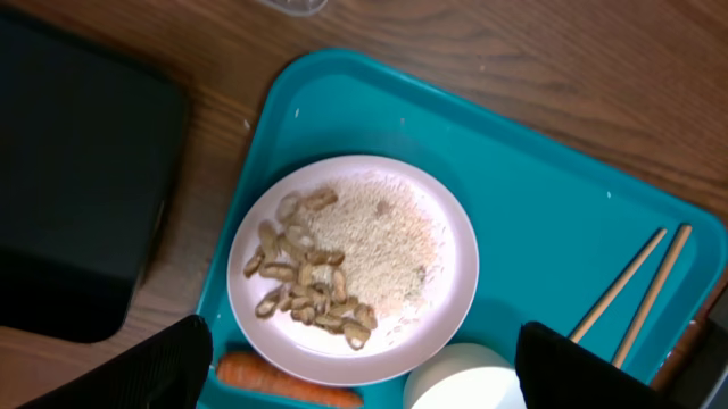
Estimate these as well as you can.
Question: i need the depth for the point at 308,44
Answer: roughly 9.8 inches

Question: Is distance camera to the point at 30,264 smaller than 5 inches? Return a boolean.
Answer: false

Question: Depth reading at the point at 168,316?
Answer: roughly 11.3 inches

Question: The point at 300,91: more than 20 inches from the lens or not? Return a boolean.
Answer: false

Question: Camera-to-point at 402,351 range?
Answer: roughly 12.1 inches

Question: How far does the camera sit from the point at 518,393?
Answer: roughly 11.4 inches

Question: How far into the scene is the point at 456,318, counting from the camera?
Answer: roughly 11.6 inches

